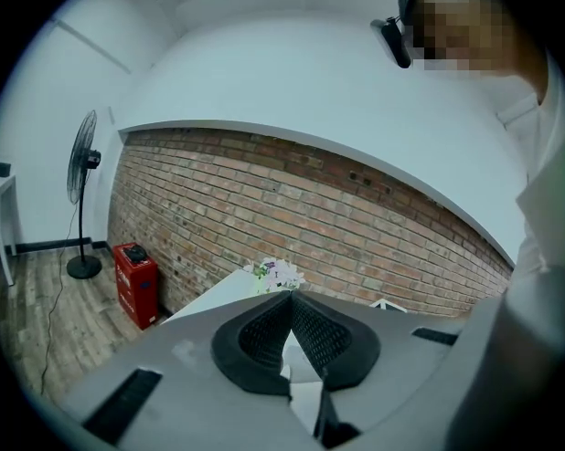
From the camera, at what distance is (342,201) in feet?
1.974

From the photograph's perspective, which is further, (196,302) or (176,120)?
(176,120)

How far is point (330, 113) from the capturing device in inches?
17.96

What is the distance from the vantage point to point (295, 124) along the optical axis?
0.482 meters

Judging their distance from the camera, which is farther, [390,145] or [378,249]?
[378,249]

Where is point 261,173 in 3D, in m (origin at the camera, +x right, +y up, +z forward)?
(-0.107, 0.260, 0.655)

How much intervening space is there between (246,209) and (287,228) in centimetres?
22.5

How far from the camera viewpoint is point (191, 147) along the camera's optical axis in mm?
717

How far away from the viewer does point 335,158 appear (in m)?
0.598

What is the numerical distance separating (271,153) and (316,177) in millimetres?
253

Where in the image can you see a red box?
(136, 278)

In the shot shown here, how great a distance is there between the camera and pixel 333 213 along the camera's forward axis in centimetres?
61.0

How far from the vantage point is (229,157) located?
0.678 meters

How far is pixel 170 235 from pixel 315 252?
896mm

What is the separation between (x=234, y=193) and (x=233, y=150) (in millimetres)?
243

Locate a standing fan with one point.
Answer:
(84, 163)

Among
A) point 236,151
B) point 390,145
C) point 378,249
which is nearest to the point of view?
point 390,145

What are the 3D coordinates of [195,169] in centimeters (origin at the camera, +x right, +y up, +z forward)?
(-52.2, 33.4, 71.5)

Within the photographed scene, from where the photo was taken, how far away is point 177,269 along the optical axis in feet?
2.504
